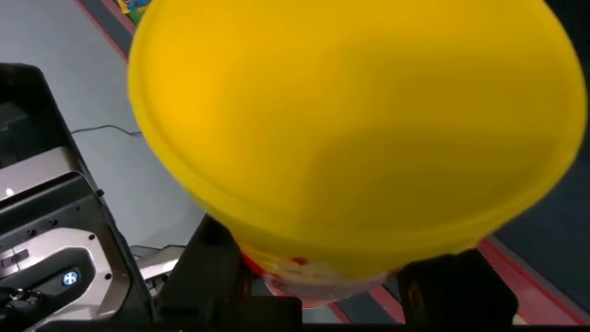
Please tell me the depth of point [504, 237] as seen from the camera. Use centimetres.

26

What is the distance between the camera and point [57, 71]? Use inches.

62

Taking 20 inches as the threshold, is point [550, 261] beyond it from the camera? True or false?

False.

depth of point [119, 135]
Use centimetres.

143

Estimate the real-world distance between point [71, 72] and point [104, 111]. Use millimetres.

331

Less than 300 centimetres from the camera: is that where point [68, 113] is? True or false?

True.

